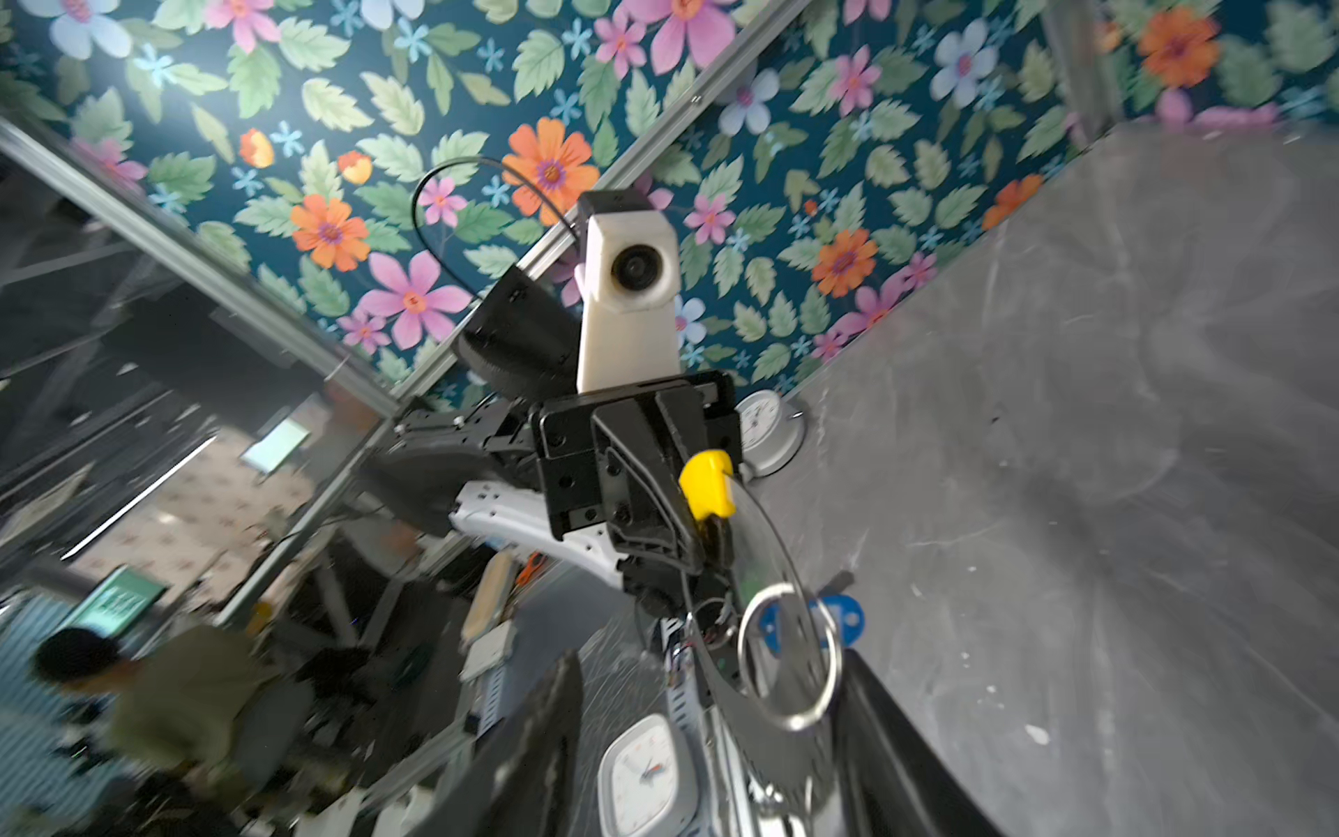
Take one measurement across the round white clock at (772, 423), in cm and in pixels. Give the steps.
Physical span ≈ 10.9 cm
Edges: (768, 390), (778, 469)
Span in pixels = sqrt((778 - 768)^2 + (469 - 390)^2) = 80 px
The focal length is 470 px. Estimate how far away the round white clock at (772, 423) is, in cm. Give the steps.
Depth = focal length * physical span / span in pixels = 470 * 10.9 / 80 = 64.0 cm
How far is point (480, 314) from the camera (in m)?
0.256
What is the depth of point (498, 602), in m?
0.879
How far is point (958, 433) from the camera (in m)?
0.506
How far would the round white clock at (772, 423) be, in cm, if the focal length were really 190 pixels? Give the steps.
Depth = focal length * physical span / span in pixels = 190 * 10.9 / 80 = 25.9 cm
